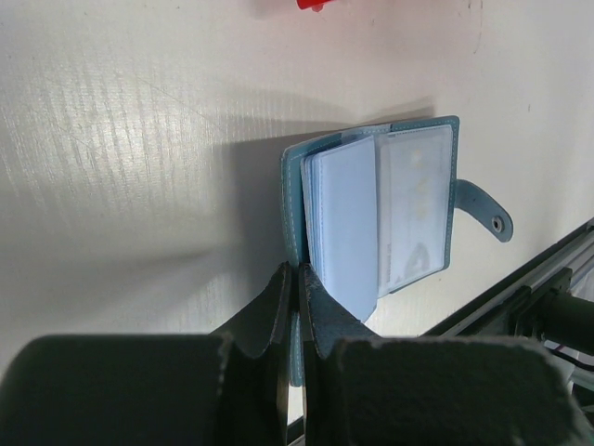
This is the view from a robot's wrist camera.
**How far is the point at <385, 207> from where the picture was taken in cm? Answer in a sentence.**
It's 19.2 centimeters away.

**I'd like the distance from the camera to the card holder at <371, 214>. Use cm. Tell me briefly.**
Estimated at 17.8 centimeters.

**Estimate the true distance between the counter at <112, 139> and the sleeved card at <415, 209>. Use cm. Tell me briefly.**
Looks like 15.8 centimeters.

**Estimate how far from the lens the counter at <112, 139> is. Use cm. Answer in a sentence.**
The depth is 11.6 centimeters.

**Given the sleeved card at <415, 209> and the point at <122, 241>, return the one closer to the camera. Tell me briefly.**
the point at <122, 241>

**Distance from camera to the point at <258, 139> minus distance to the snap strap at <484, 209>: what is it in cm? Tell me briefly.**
Looks like -7.2 centimeters.

